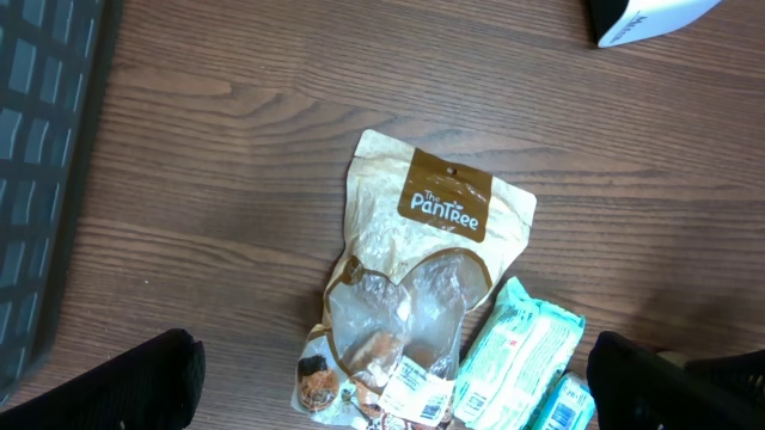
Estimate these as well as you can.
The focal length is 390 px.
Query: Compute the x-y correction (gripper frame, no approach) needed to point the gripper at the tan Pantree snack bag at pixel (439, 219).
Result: Move the gripper 4.1 cm to the right and 5.5 cm down.
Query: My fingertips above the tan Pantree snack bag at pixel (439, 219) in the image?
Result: No.
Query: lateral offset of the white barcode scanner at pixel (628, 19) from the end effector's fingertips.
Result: 18.2 cm to the right or so.
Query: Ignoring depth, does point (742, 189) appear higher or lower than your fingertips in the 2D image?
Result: Point (742, 189) is higher in the 2D image.
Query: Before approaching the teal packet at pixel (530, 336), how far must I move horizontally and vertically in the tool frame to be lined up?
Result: The in-plane displacement from the gripper axis to the teal packet at pixel (530, 336) amounts to 11.3 cm to the right and 14.3 cm down.
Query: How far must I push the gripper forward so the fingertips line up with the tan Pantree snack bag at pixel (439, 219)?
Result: About 18.4 cm, forward only.
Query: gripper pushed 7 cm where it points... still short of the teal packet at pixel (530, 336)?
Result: Yes.
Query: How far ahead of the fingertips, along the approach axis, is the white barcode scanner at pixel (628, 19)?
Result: 25.2 cm more.
